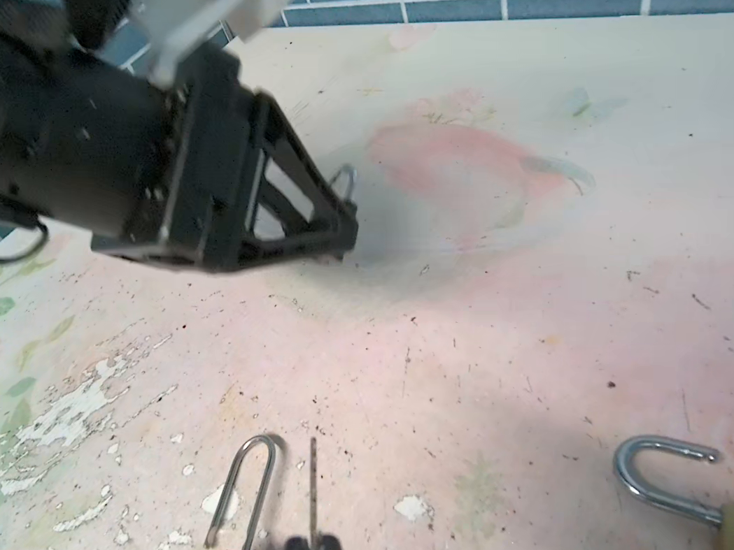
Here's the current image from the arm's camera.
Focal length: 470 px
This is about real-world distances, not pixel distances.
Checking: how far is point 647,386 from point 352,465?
About 13.9 cm.
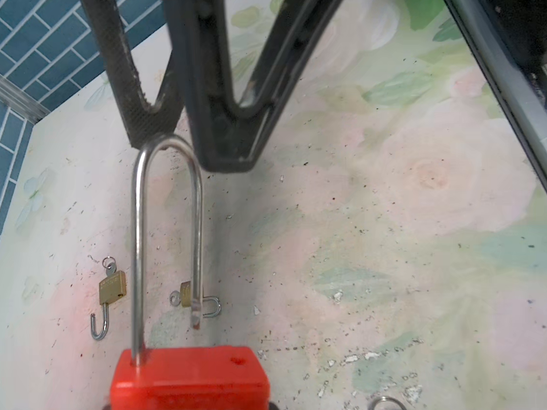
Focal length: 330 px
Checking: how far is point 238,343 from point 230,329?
About 1.3 cm.
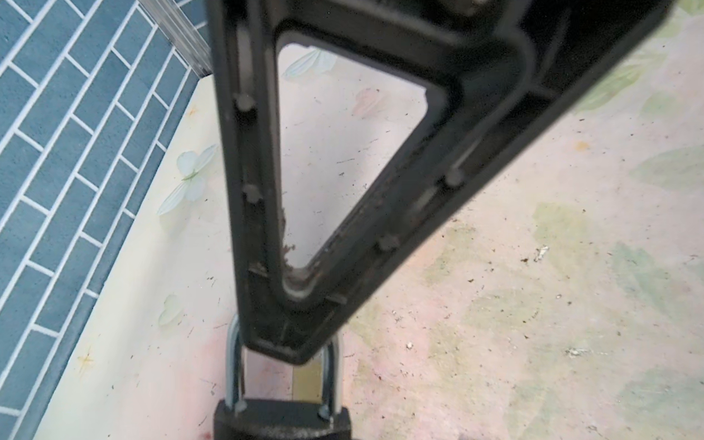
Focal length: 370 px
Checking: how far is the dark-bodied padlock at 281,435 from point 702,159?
About 29.4 cm.
